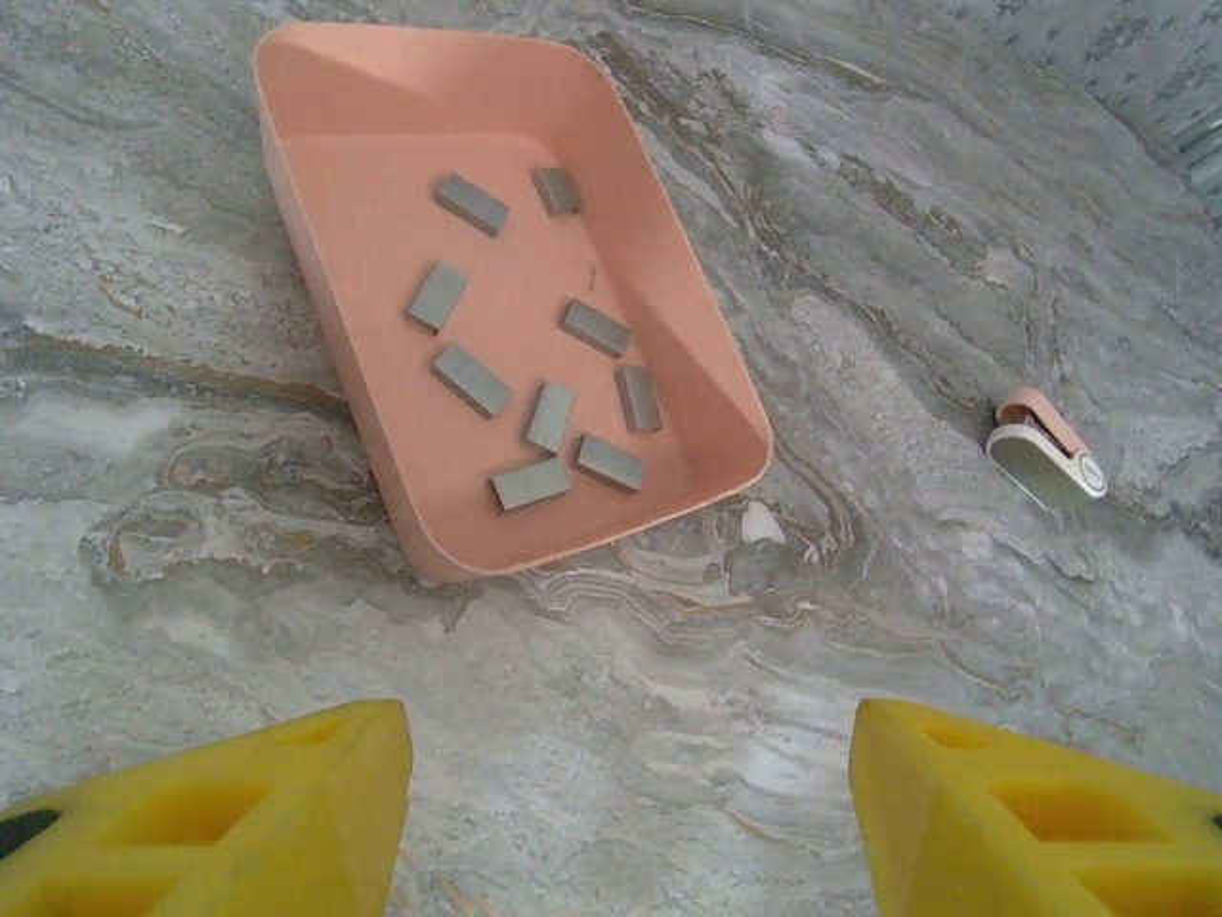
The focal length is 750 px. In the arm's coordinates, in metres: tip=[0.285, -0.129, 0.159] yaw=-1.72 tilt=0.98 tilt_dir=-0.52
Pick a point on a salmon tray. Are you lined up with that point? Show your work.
Salmon tray: at (327, 285)
Spot straight below the gripper: (385, 776)
Offset right in the image ≈ -0.042 m
Offset up in the image ≈ 0.122 m
Image right, in the arm's axes = (cos(yaw), sin(yaw)) = (cos(-1.72), sin(-1.72)) = (-0.149, -0.989)
Image up, in the arm's axes = (-sin(yaw), cos(yaw)) = (0.989, -0.149)
Move = offset right · image right + offset up · image up = -0.042 · (-0.149, -0.989) + 0.122 · (0.989, -0.149) = (0.127, 0.023) m
New position = tip + move = (0.285, -0.129) + (0.127, 0.023) = (0.412, -0.106) m
Length of the move = √(0.127² + 0.023²) = 0.129 m
Lined up (within 0.02 m)? 0.129 ≥ 0.02, so no
